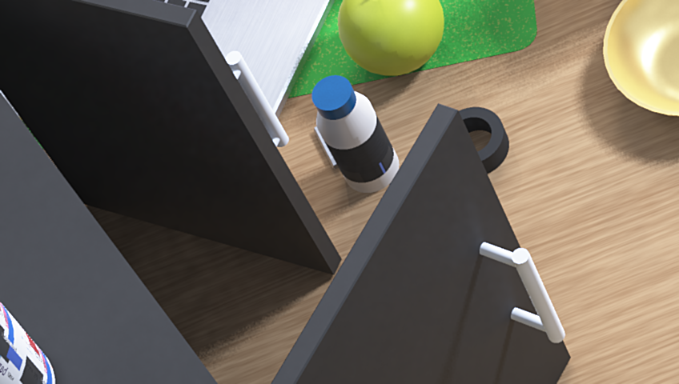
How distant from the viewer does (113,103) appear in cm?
170.8

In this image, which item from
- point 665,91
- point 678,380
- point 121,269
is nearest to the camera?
point 121,269

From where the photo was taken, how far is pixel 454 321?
154.3 cm

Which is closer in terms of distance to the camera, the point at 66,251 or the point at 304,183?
the point at 66,251

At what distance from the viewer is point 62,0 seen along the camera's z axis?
1.592m

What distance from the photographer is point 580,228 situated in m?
1.778

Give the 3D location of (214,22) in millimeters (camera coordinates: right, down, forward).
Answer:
(-100, -135, 1956)

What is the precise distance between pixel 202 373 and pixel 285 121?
51.7 cm

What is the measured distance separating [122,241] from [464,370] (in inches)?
15.87

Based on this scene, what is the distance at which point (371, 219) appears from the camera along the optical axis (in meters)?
1.433

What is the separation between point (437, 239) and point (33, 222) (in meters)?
0.247

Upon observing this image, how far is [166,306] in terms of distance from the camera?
184.6cm

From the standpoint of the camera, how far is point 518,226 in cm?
179.4

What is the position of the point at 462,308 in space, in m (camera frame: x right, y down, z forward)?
(0.077, 0.073, 1.547)

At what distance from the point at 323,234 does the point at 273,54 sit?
20.1 centimetres

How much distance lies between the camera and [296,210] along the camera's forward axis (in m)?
1.737

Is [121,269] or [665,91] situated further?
[665,91]
